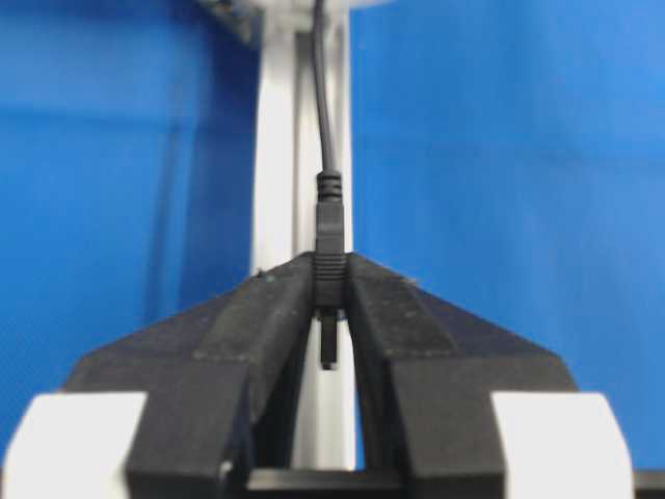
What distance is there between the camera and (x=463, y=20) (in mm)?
283

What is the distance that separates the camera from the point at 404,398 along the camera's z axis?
0.070 m

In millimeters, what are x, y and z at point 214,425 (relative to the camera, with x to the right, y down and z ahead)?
(-11, 18, 66)

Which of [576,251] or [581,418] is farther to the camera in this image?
[576,251]

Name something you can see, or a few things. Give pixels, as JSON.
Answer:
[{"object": "wire", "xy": [323, 105]}]

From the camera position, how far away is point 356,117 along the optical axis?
25.4 centimetres

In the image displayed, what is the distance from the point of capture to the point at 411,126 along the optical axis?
0.843 feet

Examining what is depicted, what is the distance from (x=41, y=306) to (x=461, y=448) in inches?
6.51

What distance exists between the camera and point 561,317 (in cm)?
23.2

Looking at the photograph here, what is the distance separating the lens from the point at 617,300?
23.9 centimetres

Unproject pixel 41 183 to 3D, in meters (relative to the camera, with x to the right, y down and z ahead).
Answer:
(-0.090, -0.020, 0.211)

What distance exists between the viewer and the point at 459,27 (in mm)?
281

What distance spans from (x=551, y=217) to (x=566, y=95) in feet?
0.196

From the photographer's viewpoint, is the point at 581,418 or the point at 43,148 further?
the point at 43,148

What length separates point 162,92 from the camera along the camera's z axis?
24.0 cm

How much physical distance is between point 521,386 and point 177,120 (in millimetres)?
188

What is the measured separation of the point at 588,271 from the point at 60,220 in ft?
0.603

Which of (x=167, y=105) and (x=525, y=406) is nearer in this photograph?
(x=525, y=406)
